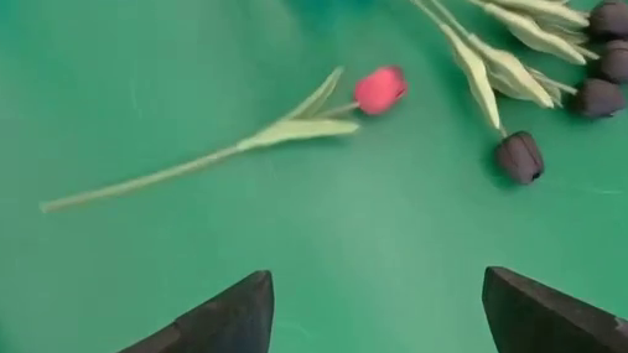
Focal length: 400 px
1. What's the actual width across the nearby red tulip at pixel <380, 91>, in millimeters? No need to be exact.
31
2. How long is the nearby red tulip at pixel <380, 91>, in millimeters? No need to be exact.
45
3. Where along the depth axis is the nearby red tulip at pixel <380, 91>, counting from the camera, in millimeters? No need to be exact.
342
